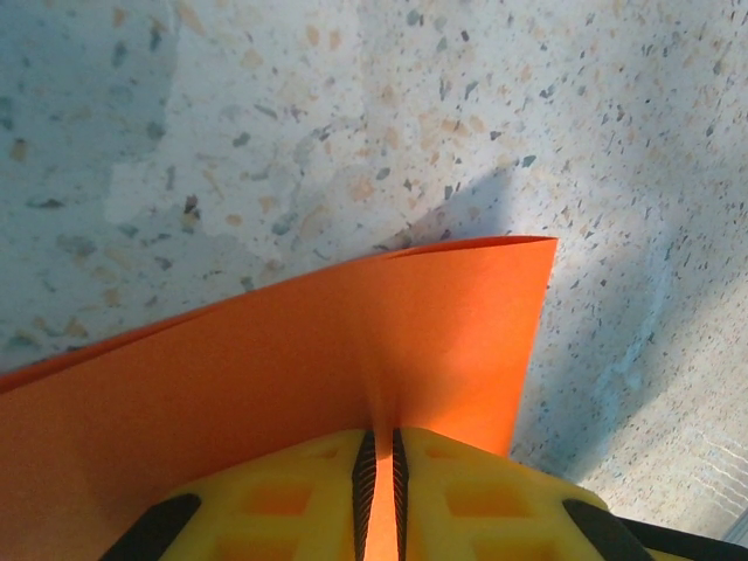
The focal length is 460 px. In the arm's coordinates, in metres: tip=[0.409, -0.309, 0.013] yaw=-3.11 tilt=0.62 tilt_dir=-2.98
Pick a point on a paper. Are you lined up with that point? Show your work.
Paper: pixel (293, 364)
Going straight down, the gripper lands at: (378, 445)
Offset right in the image ≈ -0.017 m
Offset up in the image ≈ 0.027 m
Image right, in the arm's axes = (cos(yaw), sin(yaw)) = (cos(-3.11), sin(-3.11)) = (-1.000, -0.032)
Image up, in the arm's axes = (-sin(yaw), cos(yaw)) = (0.032, -1.000)
Move = offset right × image right + offset up × image up = -0.017 × (-1.000, -0.032) + 0.027 × (0.032, -1.000) = (0.018, -0.026) m
Target = tip + move = (0.409, -0.309) + (0.018, -0.026) = (0.427, -0.335) m
Length of the move = √(0.018² + (-0.026)²) = 0.032 m
Lined up (within 0.02 m)? 0.032 ≥ 0.02, so no
